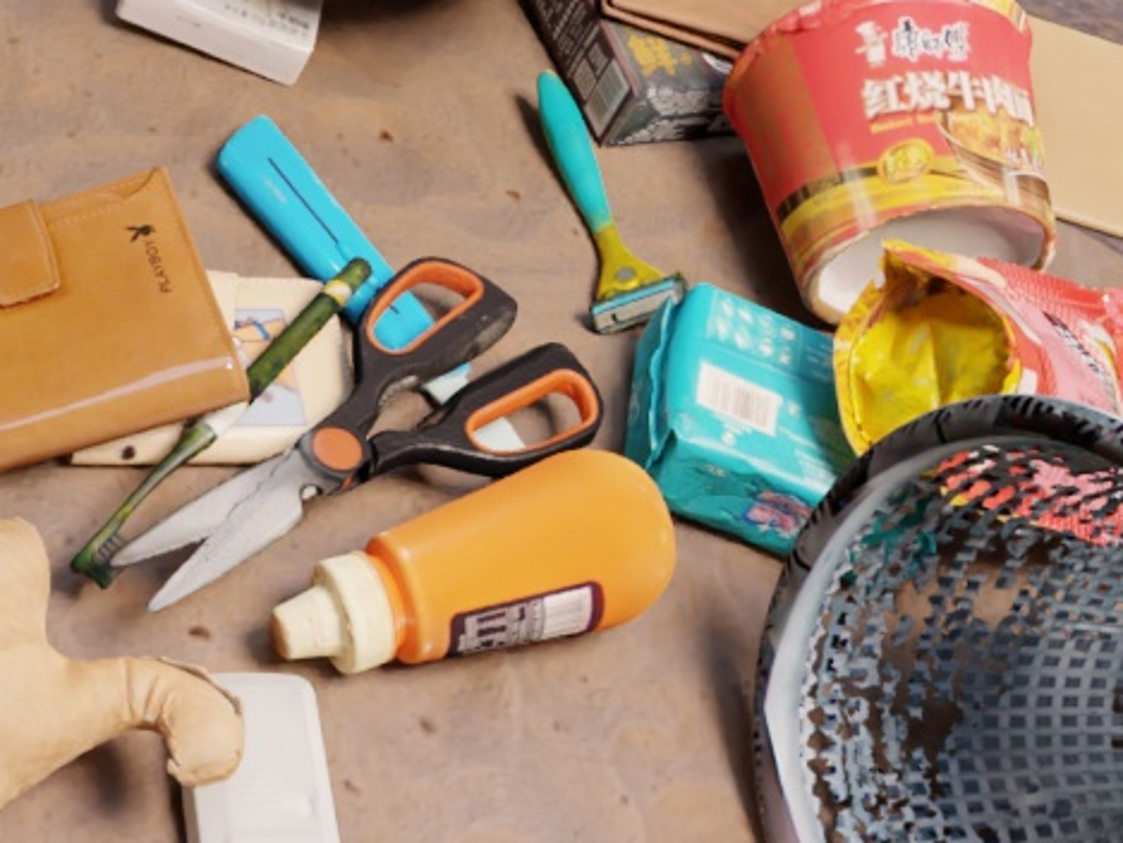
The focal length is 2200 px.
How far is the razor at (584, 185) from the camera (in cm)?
95.4
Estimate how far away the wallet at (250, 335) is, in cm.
83.5
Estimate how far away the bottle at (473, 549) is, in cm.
78.5
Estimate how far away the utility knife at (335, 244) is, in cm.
88.4
